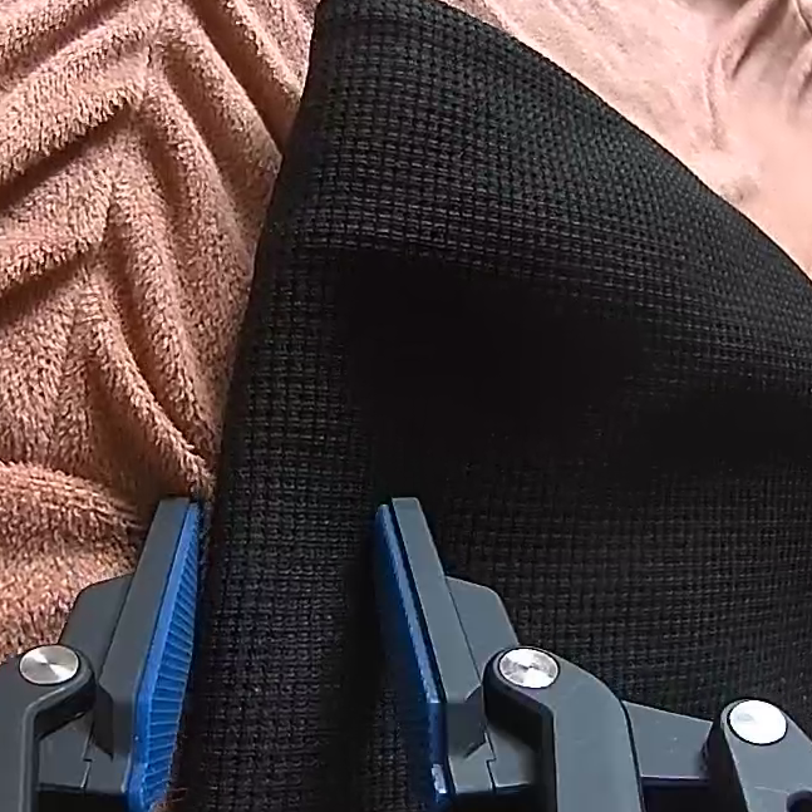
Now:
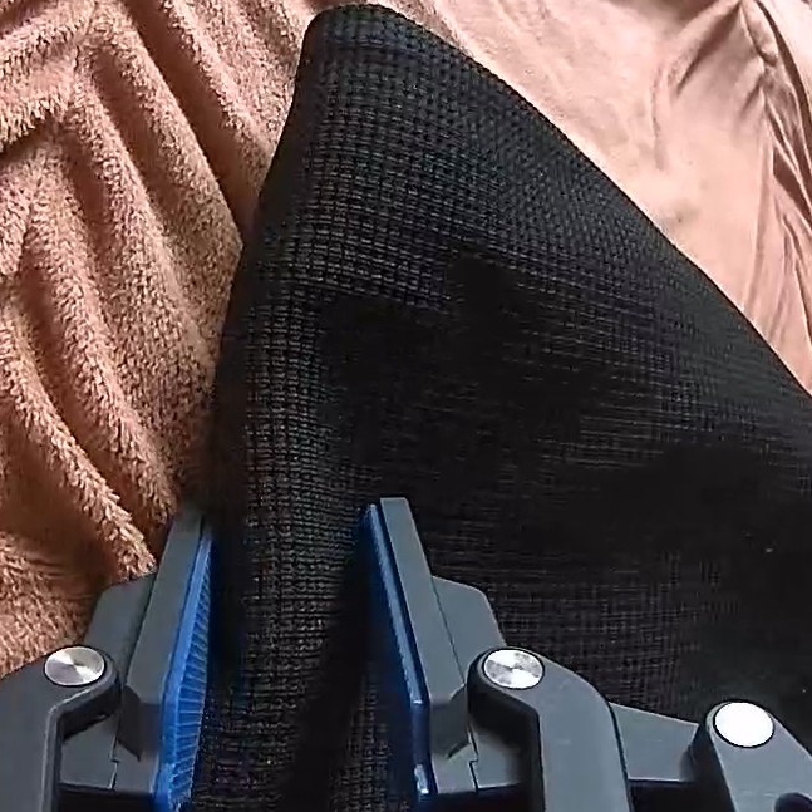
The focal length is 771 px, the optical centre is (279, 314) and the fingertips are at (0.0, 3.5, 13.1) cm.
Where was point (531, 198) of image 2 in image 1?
[555, 154]
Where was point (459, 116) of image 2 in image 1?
[471, 78]
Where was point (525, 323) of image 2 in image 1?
[560, 283]
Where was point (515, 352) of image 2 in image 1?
[552, 312]
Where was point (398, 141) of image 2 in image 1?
[401, 104]
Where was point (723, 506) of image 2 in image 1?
[778, 478]
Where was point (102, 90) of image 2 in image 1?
[174, 82]
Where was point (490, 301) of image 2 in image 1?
[520, 260]
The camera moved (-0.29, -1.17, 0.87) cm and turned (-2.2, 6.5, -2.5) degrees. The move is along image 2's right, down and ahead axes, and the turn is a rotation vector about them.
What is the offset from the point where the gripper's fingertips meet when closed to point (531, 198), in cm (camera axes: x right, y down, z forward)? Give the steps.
Same point in image 1: (555, 154)
Lens distortion: too large to triangulate
Depth ≈ 13.0 cm
Right of the camera ≈ 4.4 cm
Down from the camera ≈ -2.0 cm
From the fingertips = (right, down, depth) - fingertips = (4.4, -2.0, 13.0) - (0.0, 3.5, 13.1) = (4.4, -5.5, -0.1) cm
Between the fingers? no
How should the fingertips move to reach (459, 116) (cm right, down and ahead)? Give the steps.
Same point in image 1: (471, 78)
Lens distortion: too large to triangulate
Depth ≈ 13.0 cm
Right of the camera ≈ 3.2 cm
Down from the camera ≈ -3.5 cm
From the fingertips = (right, down, depth) - fingertips = (3.2, -3.5, 13.0) - (0.0, 3.5, 13.1) = (3.2, -7.0, -0.1) cm
Between the fingers? no
